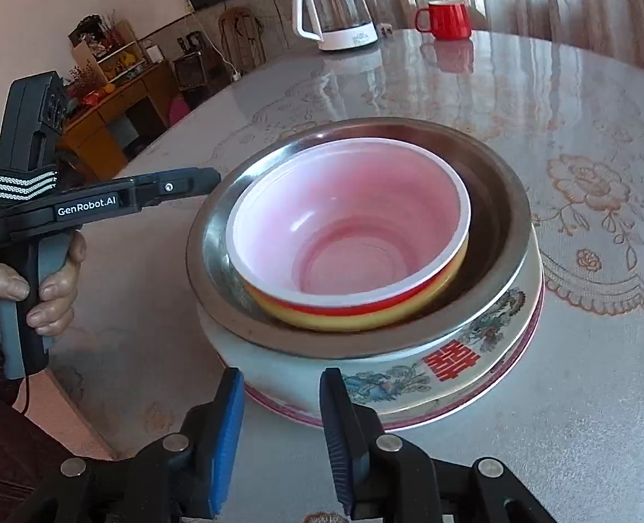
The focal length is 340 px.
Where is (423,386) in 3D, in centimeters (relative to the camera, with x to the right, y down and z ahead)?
(4.3, 5.1, 13.1)

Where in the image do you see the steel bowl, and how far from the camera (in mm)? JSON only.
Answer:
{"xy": [501, 187], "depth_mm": 155}

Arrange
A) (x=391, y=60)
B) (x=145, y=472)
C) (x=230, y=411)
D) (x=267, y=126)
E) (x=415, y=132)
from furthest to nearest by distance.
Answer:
(x=391, y=60), (x=267, y=126), (x=415, y=132), (x=230, y=411), (x=145, y=472)

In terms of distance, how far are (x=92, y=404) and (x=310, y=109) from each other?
0.43 metres

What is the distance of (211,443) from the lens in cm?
7.4

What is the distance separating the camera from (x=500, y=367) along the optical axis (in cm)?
13.4

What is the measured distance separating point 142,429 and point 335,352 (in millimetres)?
157

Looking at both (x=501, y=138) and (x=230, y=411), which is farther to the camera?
(x=501, y=138)

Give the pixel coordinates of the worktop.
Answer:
(623, 427)

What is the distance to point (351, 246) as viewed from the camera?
193 millimetres

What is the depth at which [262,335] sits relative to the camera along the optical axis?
5.05 inches

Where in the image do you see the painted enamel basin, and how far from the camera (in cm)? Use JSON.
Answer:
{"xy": [400, 371], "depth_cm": 13.5}

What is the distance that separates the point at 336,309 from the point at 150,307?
7.91 inches

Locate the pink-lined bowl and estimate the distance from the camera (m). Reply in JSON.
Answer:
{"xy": [353, 238], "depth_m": 0.195}

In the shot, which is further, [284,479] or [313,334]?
[284,479]

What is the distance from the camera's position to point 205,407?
0.293ft

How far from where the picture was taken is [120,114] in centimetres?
224.0

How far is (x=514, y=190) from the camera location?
5.87 inches

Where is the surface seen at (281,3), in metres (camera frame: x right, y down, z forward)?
(-0.198, -1.661, 1.723)

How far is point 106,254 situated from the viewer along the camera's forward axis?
1.084 ft

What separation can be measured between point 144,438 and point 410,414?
16.6 centimetres
